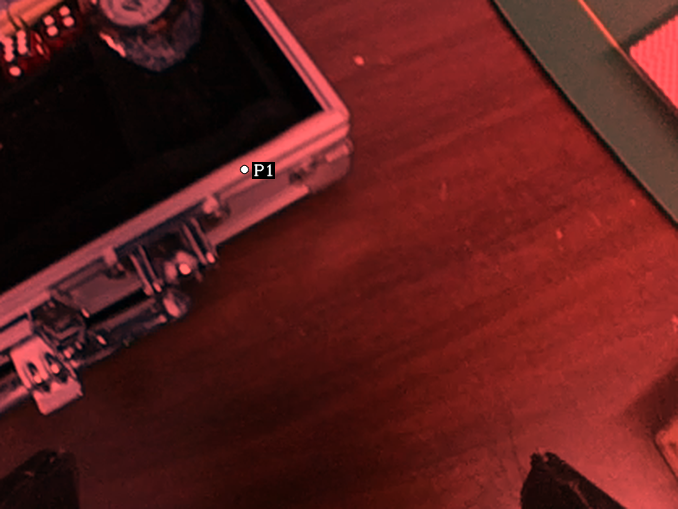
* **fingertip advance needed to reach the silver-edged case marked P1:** 6.0 centimeters
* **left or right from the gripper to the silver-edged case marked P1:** left
